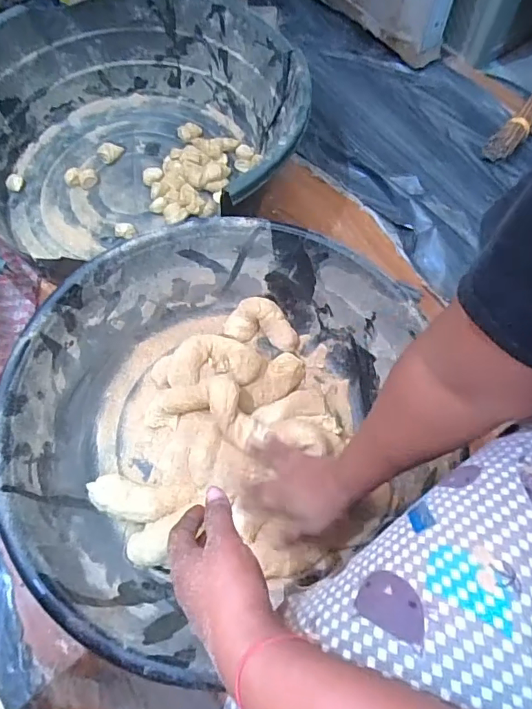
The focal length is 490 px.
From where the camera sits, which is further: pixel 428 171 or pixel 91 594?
pixel 428 171

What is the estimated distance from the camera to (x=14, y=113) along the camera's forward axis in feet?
2.983

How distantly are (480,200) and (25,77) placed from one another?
0.922m

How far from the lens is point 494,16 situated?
98.0 cm

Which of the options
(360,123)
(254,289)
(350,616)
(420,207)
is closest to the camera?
(350,616)

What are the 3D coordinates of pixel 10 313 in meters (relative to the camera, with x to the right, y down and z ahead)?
(-0.445, -0.072, 0.814)

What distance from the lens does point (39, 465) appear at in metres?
0.618

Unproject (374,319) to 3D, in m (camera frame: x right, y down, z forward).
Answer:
(0.154, -0.053, 0.715)

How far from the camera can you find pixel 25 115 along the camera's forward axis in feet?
3.053

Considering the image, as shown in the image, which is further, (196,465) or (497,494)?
(196,465)

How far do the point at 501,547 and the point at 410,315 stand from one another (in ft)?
1.222

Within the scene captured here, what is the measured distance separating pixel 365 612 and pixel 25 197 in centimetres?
94.0

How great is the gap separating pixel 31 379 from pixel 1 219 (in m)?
0.430

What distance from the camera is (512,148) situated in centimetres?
93.6

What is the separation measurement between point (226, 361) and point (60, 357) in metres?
0.237

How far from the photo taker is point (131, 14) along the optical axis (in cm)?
88.2

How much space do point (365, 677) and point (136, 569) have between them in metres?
0.433

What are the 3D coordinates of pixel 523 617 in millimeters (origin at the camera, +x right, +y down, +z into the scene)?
(148, 151, 311)

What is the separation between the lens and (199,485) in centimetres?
68.5

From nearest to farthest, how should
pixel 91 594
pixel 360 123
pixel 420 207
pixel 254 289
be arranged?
pixel 91 594 < pixel 254 289 < pixel 420 207 < pixel 360 123

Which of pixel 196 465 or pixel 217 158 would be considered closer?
pixel 196 465

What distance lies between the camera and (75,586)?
534 millimetres

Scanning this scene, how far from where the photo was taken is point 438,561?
33.7cm
